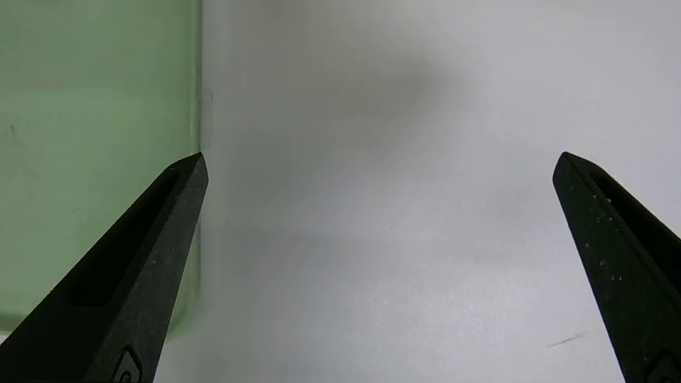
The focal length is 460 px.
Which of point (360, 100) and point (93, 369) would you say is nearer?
point (93, 369)

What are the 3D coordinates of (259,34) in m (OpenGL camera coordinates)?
(-0.042, 0.081, -0.235)

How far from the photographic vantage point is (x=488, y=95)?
0.230m

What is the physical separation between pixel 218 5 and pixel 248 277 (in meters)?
0.144

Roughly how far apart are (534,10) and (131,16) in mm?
206

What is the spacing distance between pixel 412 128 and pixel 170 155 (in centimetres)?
12.9

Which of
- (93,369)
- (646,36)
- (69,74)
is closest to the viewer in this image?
(93,369)

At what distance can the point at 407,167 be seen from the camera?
236mm

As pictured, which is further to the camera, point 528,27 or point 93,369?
point 528,27

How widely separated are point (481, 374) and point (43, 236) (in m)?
0.252

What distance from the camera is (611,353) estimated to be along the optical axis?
237 mm

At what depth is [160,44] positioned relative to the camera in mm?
238

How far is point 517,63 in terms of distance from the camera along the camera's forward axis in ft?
0.747

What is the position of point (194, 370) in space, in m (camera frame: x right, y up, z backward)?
(-0.082, -0.100, -0.255)

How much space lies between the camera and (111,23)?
0.239 m

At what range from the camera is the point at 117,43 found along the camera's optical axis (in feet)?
0.787

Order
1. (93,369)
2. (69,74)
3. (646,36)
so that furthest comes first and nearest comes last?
1. (69,74)
2. (646,36)
3. (93,369)

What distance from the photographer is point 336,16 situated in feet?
0.761

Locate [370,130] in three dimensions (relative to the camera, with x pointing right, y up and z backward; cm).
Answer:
(1.5, 3.1, -23.6)

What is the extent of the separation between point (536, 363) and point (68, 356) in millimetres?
235

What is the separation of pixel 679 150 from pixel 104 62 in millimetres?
299

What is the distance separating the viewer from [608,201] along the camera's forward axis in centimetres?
10.1
